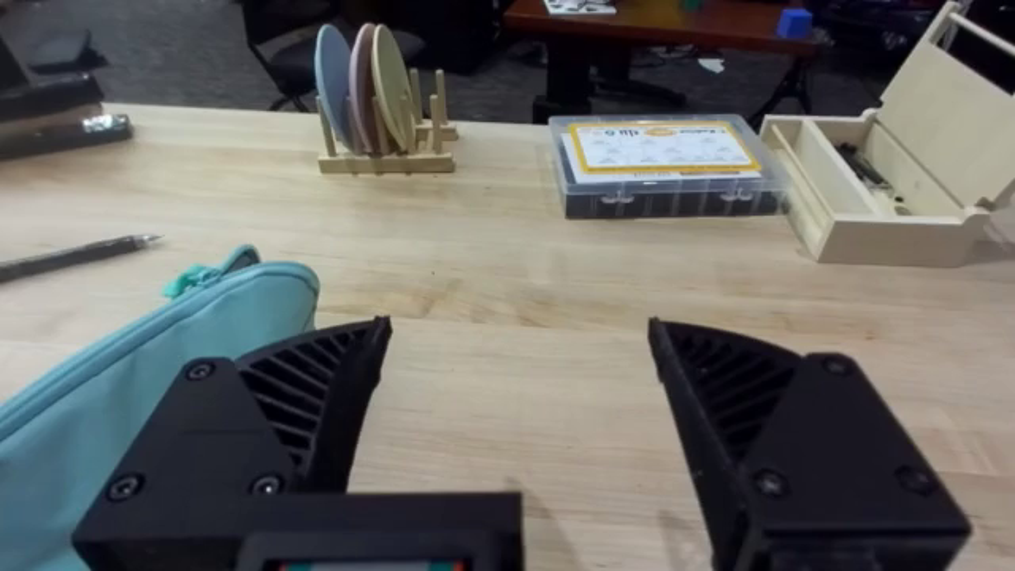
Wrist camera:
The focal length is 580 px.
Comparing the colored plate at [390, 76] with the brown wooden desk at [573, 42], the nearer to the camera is the colored plate.
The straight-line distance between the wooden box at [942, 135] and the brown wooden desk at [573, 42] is 105.8 cm.
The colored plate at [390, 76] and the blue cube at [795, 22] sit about 101.7 cm from each other.
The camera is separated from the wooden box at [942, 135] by 47.6 cm.
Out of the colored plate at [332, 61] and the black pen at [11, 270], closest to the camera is the black pen.
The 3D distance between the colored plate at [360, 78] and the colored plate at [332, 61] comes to 3.8 cm.
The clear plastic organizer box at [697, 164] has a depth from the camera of 50.6 cm.
